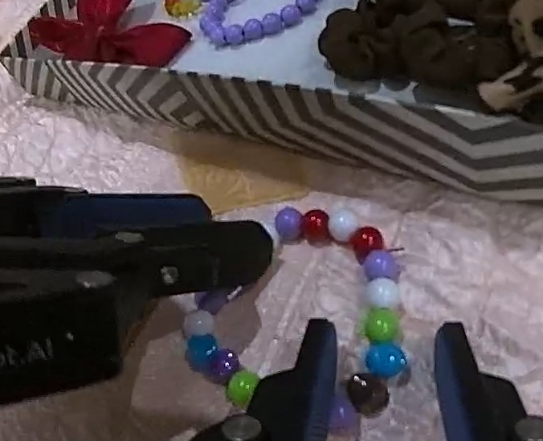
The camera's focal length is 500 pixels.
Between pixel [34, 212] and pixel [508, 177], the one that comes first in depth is pixel [508, 177].
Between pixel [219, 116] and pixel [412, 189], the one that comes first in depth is pixel [412, 189].
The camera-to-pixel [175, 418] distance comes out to 5 inches.
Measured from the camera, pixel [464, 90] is 6 inches away.
